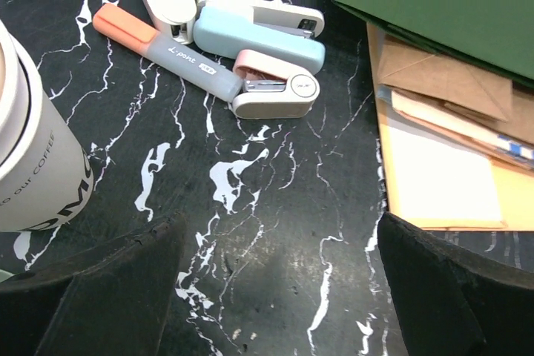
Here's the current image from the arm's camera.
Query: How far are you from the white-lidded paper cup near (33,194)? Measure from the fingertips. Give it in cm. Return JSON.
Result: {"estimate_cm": 11.0}
